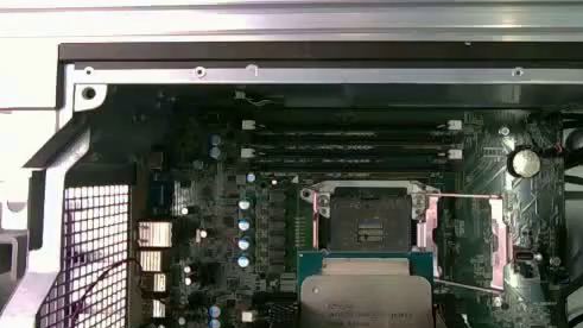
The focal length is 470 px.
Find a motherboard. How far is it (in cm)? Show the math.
Position in the image: (258, 185)
Opposite edges: (139, 233), (564, 242)
Span in the image = √((564 - 139)² + (242 - 233)²) = 425 px
Actual span ≈ 30.1 cm
Distance from the camera = focal length × actual span / span in the image = 470 × 30.1 / 425 = 33.3 cm
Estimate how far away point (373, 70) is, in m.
0.20
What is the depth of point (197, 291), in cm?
34.3
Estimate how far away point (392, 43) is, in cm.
20.4
